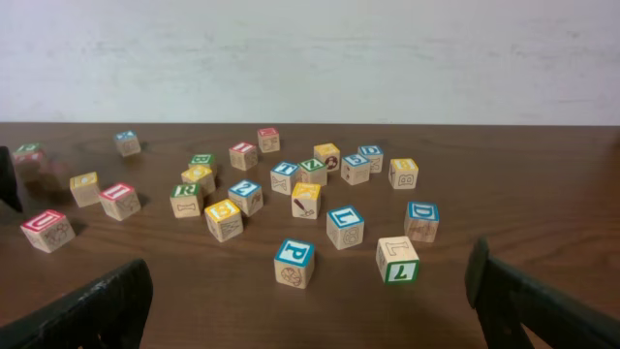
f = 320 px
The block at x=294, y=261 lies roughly 19.2cm from the fingertips.
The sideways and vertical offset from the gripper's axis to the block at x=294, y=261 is 1.3cm to the left and 11.7cm down.
